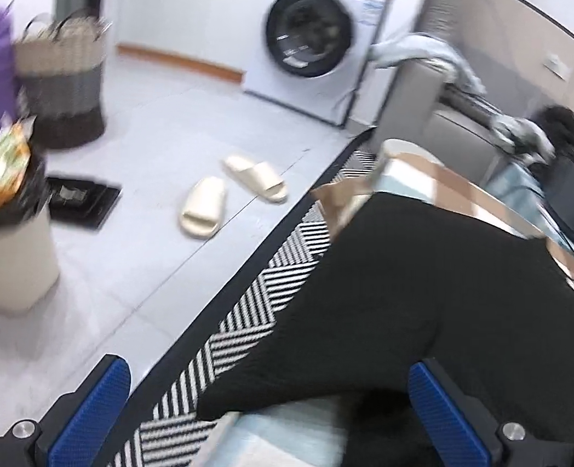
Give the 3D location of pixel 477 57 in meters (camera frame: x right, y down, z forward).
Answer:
(1.228, -1.149, 1.700)

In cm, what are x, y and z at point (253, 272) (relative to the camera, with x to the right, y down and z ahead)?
(-9.3, 10.6, 92.4)

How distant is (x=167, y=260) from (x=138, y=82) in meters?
1.553

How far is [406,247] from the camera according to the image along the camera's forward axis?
0.321m

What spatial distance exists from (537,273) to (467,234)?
13.2cm

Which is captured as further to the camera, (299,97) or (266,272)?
(299,97)

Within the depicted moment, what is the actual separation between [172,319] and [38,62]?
100.5 centimetres

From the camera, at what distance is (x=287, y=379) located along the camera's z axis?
19.0 centimetres

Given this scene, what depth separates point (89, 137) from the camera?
3.929 ft

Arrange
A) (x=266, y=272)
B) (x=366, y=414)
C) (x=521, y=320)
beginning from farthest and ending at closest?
(x=266, y=272) → (x=521, y=320) → (x=366, y=414)

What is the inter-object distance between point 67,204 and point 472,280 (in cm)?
105.3

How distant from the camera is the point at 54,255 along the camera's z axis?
70.1 centimetres

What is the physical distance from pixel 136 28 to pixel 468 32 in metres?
2.284

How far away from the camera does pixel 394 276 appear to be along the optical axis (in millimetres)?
285

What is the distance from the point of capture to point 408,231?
1.127ft

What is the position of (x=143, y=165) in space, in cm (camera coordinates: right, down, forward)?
(-54.7, -27.1, 119.8)

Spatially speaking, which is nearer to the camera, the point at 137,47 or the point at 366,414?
the point at 366,414

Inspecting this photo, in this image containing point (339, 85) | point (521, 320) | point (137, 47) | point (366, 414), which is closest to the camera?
point (366, 414)

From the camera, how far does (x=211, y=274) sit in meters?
0.898

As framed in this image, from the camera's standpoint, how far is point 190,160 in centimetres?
129.4

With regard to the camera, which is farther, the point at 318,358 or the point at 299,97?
the point at 299,97

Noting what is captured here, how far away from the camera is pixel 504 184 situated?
1144 mm

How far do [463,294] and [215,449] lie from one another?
0.847 feet
